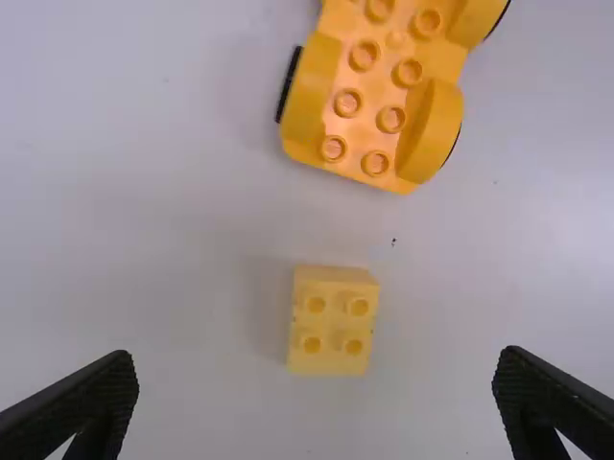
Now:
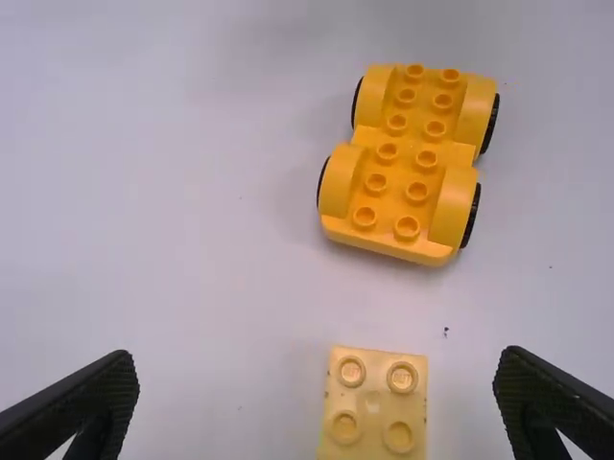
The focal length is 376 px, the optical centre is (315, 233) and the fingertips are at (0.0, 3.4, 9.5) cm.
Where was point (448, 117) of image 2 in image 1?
[447, 3]
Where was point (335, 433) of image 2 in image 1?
[303, 346]
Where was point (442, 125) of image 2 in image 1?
[438, 16]
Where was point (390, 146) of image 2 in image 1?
[370, 44]
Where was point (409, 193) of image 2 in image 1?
[384, 119]
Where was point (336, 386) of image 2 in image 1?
[302, 312]
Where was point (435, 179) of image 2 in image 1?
[416, 101]
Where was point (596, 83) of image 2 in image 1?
out of view
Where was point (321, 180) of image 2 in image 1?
[287, 94]
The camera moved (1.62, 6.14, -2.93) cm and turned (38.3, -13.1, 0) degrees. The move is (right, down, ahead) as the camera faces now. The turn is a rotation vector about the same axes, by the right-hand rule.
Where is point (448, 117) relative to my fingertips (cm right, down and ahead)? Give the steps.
In image 1: (447, 3)
Lens distortion: small
Without the rotation = (447, 3) rotated by (-38.3, 13.1, 0) degrees = (526, 271)
Parallax in y = 271 - 117 = 154 px
Pixels from centre = 271 - 233 = 38 px
Depth = (focal length · move down - pixels from centre · move ahead) / parallax = (376 · 6.14 - 38 · (-2.93)) / 154 = (2308.64 - (-111.34)) / 154 = 2419.98 / 154 = 15.7 cm
Right of the camera = (x - centre x) · depth / focal length = (448 - 315) · 15.7 / 376 = 5.6 cm
Down from the camera = (y - centre y) · depth / focal length = (117 - 233) · 15.7 / 376 = -4.8 cm
From the fingertips = (right, down, depth) - fingertips = (5.6, -4.8, 15.7) - (0.0, 3.4, 9.5) = (5.6, -8.2, 6.2) cm
Is that point where the fingertips would close? no
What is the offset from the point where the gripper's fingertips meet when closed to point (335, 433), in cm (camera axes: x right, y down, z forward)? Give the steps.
In image 1: (303, 346)
Lens distortion: small
Without the rotation = (303, 346) rotated by (-38.3, 13.1, 0) degrees = (416, 783)
Parallax in y = 783 - 433 = 350 px
Pixels from centre = 783 - 233 = 550 px
Depth = (focal length · move down - pixels from centre · move ahead) / parallax = (376 · 6.14 - 550 · (-2.93)) / 350 = (2308.64 - (-1611.5)) / 350 = 3920.14 / 350 = 11.2 cm
Right of the camera = (x - centre x) · depth / focal length = (335 - 315) · 11.2 / 376 = 0.6 cm
Down from the camera = (y - centre y) · depth / focal length = (433 - 233) · 11.2 / 376 = 6.0 cm
From the fingertips = (right, down, depth) - fingertips = (0.6, 6.0, 11.2) - (0.0, 3.4, 9.5) = (0.6, 2.6, 1.7) cm
Is that point where the fingertips would close? no
